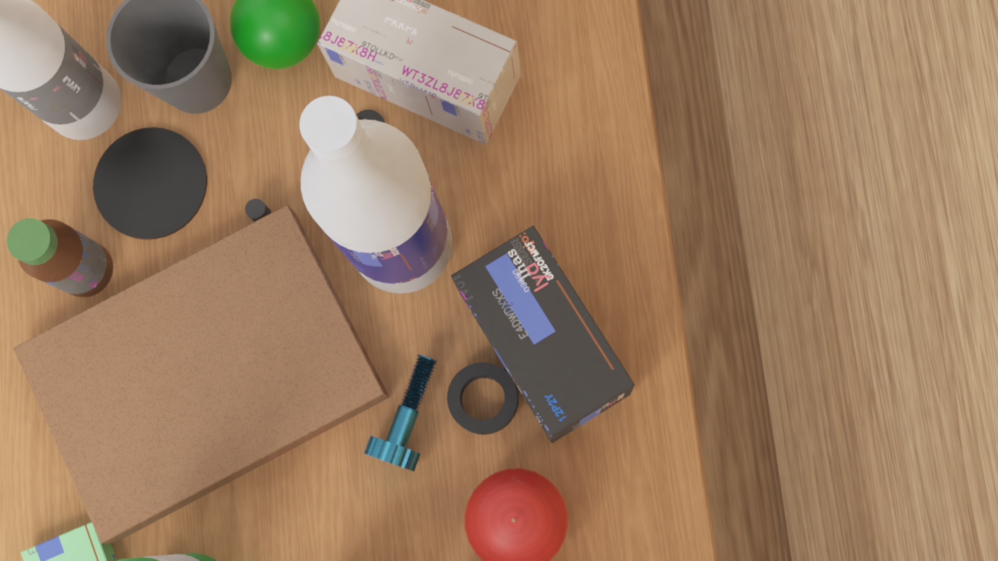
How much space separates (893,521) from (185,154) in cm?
62.2

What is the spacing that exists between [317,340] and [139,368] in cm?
13.0

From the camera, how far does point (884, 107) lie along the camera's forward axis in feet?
3.033

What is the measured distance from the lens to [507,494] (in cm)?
88.4

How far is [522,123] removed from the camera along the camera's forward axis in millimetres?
995

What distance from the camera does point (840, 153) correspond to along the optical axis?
3.519 feet

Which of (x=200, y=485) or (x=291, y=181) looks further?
(x=291, y=181)

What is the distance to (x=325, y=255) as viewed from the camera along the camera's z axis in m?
0.985

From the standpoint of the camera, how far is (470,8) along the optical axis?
3.327ft

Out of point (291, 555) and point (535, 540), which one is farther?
point (291, 555)

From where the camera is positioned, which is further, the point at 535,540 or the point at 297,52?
the point at 297,52

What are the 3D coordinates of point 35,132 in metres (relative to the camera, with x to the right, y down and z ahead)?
(-0.357, -0.114, 1.016)

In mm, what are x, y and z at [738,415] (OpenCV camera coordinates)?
(290, 164, 1594)

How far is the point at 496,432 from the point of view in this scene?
95.1cm

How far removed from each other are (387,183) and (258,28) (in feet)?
0.829

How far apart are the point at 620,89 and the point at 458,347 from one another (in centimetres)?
23.0

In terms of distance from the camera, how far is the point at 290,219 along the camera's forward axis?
0.960 meters

